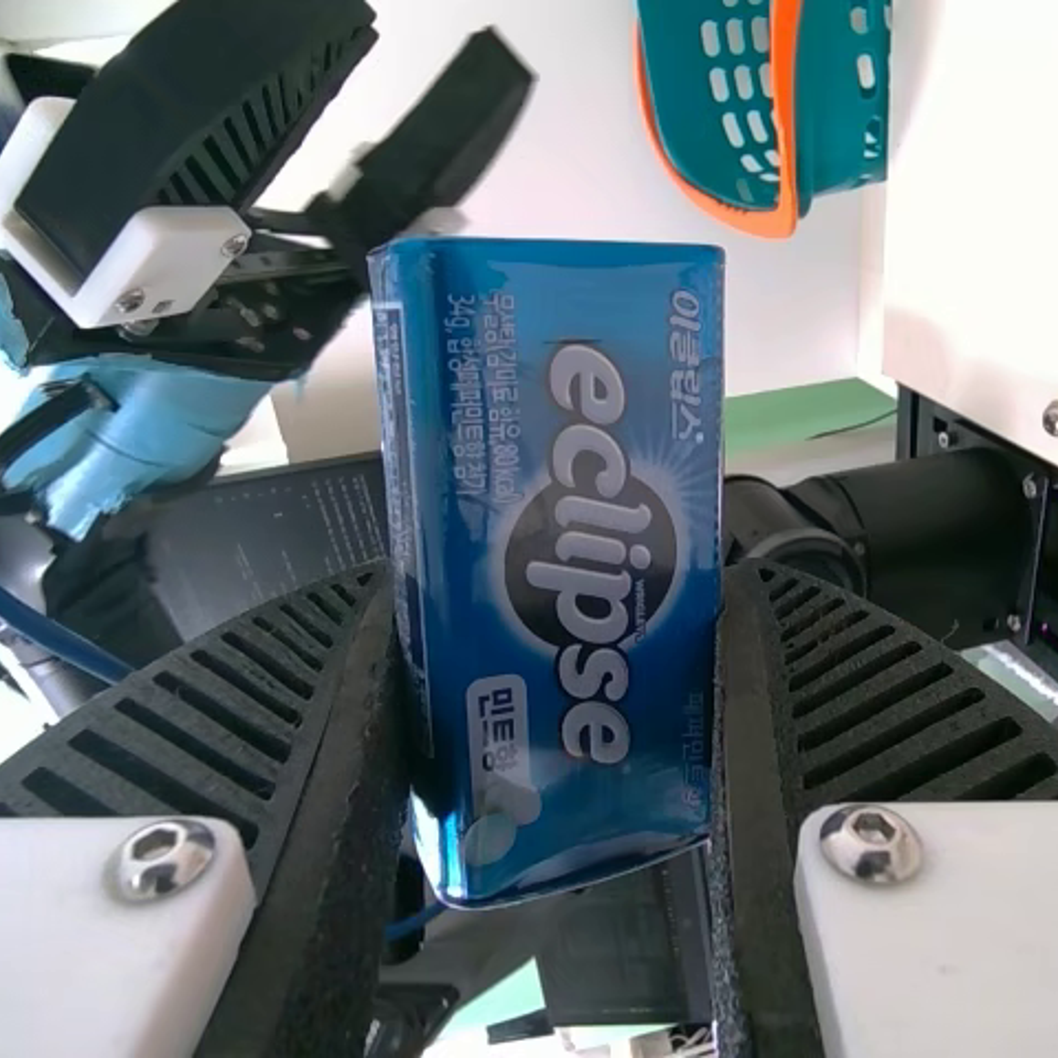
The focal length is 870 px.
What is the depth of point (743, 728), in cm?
8.3
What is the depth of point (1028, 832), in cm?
6.3
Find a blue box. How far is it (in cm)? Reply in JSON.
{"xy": [547, 369], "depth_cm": 9.1}
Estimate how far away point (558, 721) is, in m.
0.098
